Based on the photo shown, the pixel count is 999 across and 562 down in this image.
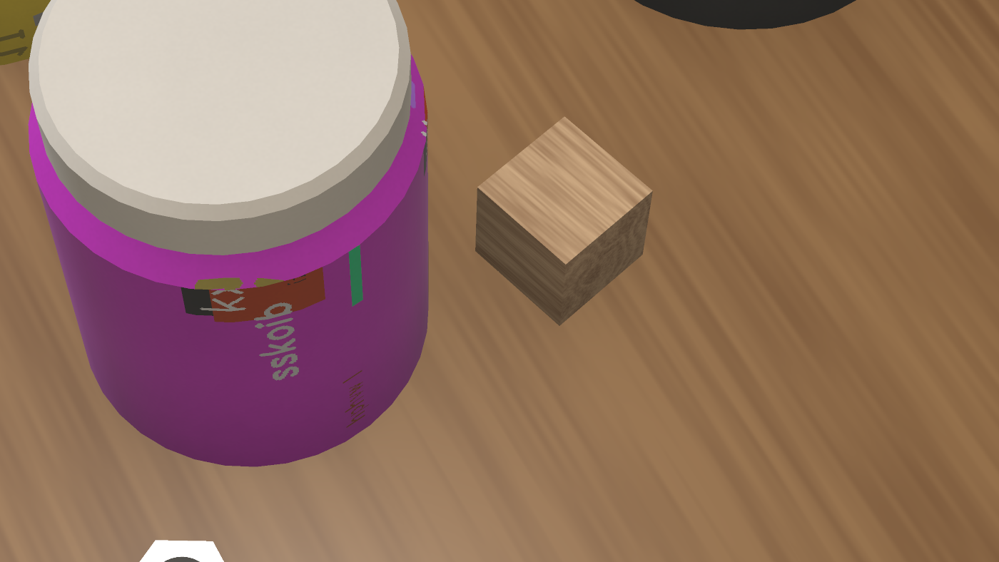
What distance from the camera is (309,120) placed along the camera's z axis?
373 mm

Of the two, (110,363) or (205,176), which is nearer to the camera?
(205,176)

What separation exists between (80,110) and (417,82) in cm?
6.3

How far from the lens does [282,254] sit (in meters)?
0.379

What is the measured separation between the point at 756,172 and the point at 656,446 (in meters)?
0.072

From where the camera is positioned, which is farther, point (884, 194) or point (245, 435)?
point (884, 194)

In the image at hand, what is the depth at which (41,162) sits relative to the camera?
0.390 m

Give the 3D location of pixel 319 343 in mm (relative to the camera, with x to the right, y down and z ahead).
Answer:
(-33, 11, 404)

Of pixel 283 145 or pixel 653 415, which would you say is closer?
pixel 283 145

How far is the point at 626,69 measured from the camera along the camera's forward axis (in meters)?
0.499

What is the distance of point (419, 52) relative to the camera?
500mm

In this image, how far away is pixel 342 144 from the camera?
371 millimetres

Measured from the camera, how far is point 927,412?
457 millimetres

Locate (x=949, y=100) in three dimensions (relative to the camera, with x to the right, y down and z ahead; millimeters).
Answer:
(101, -41, 497)

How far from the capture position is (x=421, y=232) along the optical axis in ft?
1.362

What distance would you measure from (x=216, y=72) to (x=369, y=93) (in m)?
0.027

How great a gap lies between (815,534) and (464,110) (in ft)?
0.408

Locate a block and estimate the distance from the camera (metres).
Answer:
[561, 220], 0.448 metres
